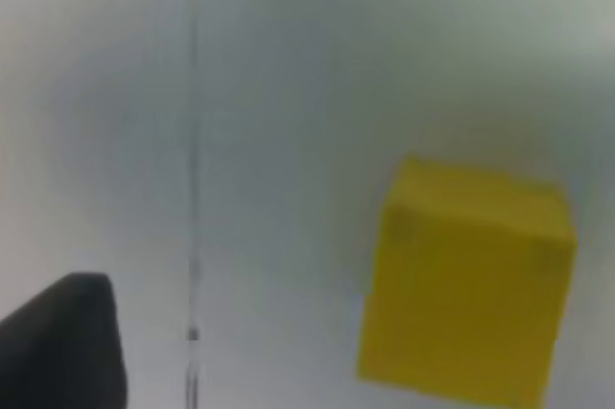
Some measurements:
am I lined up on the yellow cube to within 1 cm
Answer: No.
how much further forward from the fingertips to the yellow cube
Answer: 5.1 cm.
